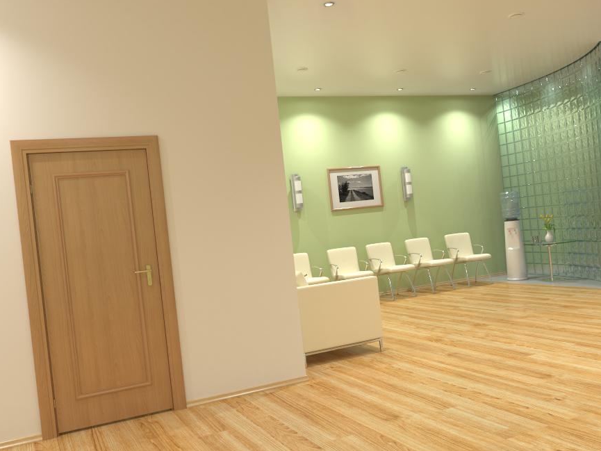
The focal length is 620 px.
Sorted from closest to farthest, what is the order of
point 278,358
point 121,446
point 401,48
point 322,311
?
1. point 121,446
2. point 278,358
3. point 322,311
4. point 401,48

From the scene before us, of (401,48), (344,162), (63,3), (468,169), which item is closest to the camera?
(63,3)

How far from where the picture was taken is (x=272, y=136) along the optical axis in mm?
5171

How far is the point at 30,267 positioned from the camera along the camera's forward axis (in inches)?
171

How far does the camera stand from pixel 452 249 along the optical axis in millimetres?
10623

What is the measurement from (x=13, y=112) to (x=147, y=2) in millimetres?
1322

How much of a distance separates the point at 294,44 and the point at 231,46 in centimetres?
205

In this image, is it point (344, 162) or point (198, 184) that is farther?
point (344, 162)

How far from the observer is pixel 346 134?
1015 cm

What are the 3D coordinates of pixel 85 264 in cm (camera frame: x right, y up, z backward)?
(-158, -29, -453)

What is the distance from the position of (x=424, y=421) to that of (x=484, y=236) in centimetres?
788

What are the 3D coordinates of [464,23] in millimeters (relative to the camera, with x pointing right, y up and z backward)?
(1816, 2238, -6818)

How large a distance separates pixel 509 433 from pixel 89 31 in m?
3.97

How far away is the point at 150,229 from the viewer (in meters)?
4.73

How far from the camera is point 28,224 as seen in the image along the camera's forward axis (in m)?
4.36

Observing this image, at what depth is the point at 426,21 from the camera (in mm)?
6603

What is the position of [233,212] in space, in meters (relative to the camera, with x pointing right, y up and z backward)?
(-0.54, 0.10, -5.00)

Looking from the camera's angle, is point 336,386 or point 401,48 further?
point 401,48

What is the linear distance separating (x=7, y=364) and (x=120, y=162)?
1.63 meters

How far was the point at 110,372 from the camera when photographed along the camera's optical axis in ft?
15.0

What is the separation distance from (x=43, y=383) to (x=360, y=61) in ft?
18.2

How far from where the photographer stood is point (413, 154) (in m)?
10.7

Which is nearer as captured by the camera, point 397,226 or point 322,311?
point 322,311
